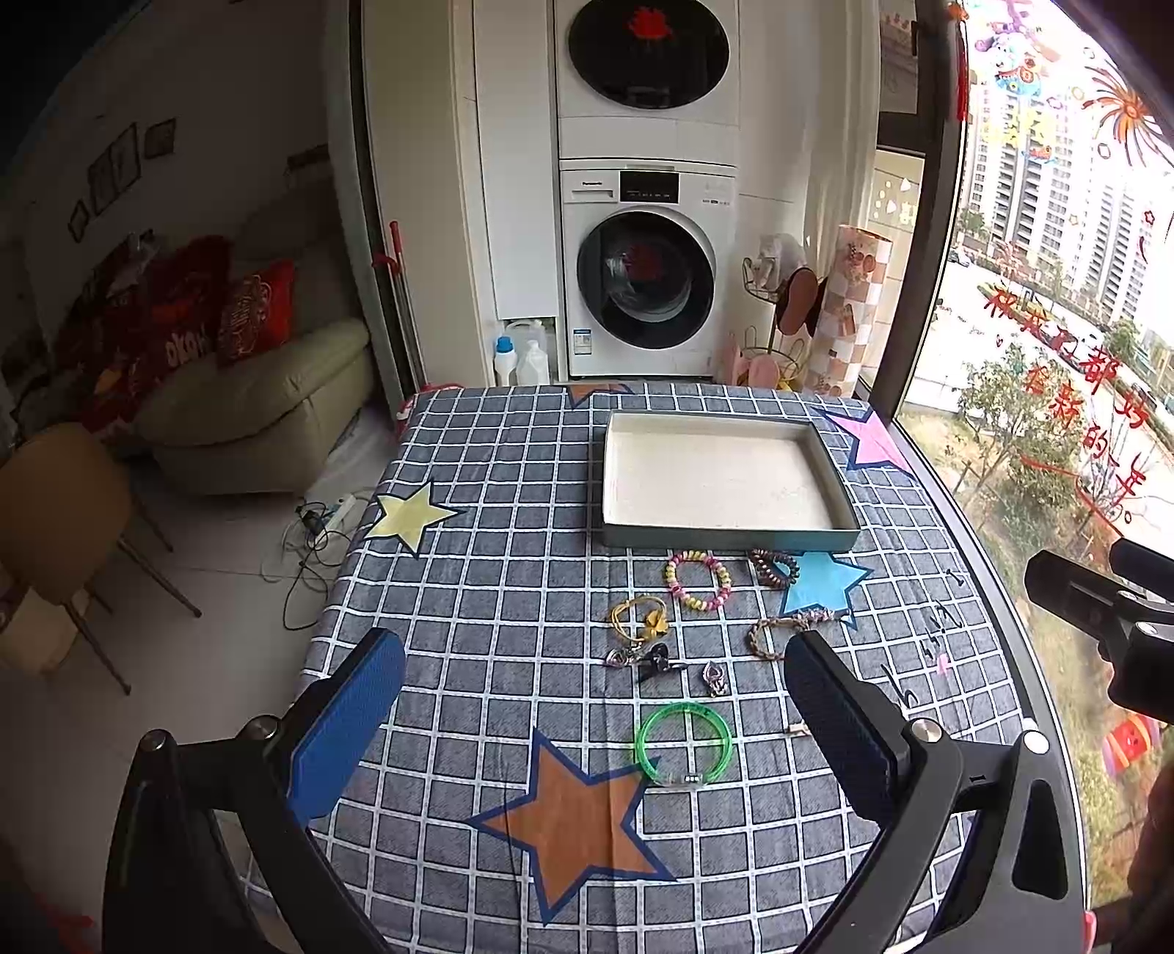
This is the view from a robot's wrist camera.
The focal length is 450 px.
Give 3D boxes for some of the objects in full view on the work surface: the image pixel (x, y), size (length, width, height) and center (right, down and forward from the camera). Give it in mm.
- black hair clip: [657, 662]; [38, 23, 16]; [64, 159, 365] mm
- dark brown beaded bracelet: [763, 561]; [54, 38, 16]; [192, 93, 434] mm
- shallow rectangular tray: [671, 480]; [303, 226, 35]; [172, -4, 529] mm

